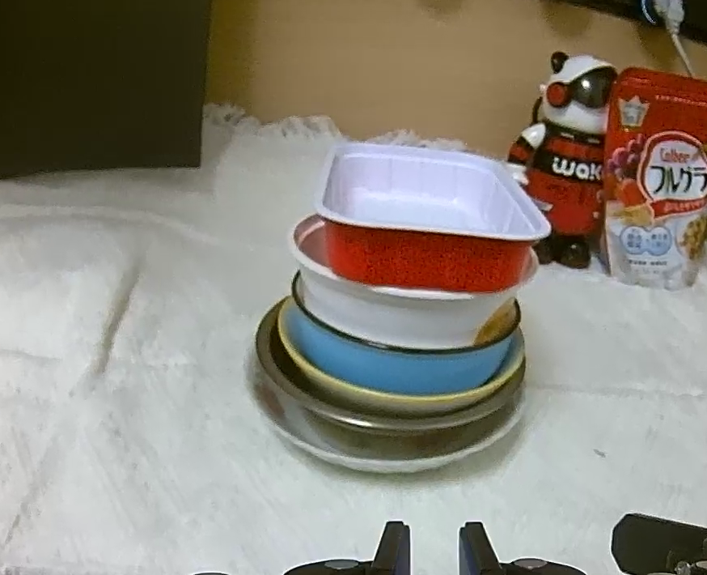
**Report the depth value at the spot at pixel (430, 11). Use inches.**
26.2in

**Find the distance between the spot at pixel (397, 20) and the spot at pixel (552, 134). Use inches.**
9.0in

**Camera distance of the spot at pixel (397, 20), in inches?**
26.5in

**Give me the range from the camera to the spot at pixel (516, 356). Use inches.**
14.2in

